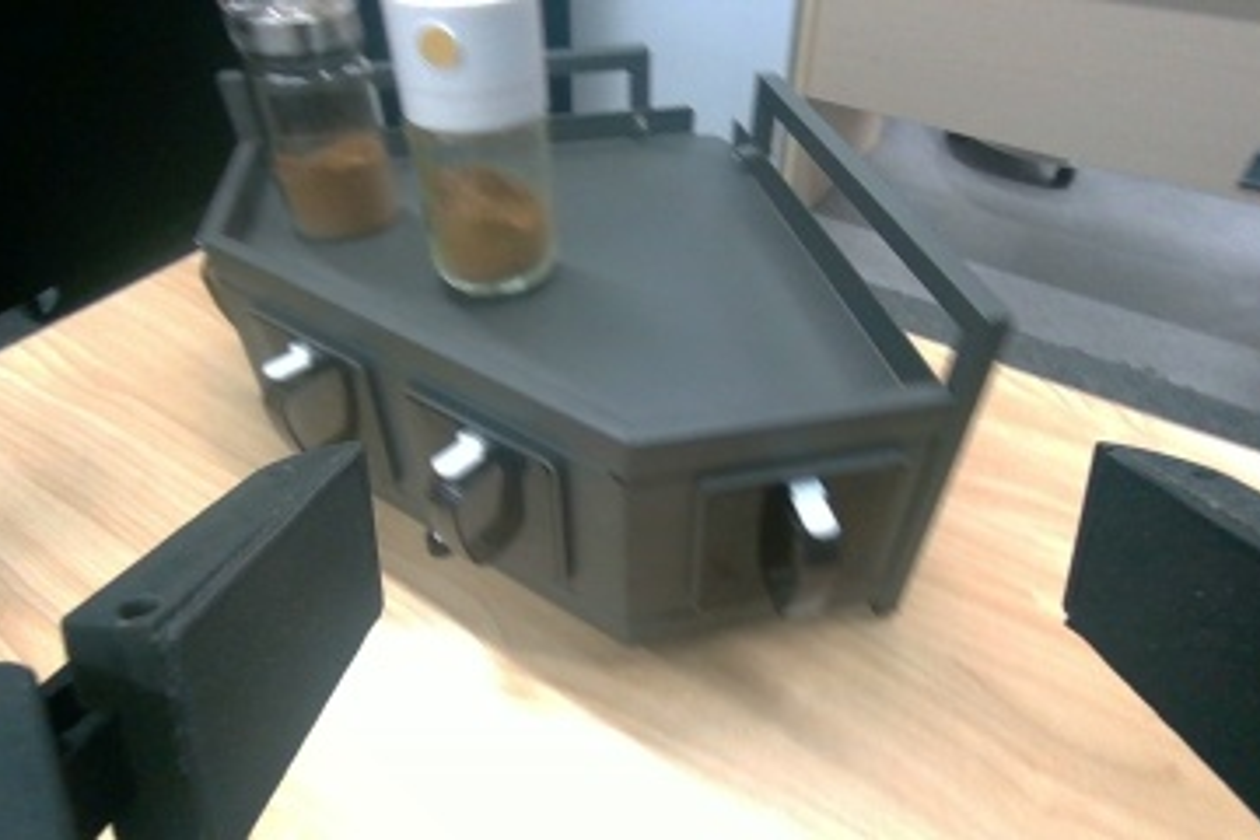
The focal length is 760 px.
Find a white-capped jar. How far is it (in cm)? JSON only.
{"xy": [467, 43], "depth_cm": 29.8}
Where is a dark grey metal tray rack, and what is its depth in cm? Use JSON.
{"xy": [631, 463], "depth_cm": 27.7}
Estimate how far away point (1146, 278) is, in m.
1.815
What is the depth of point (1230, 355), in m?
1.605
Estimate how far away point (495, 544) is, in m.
0.344
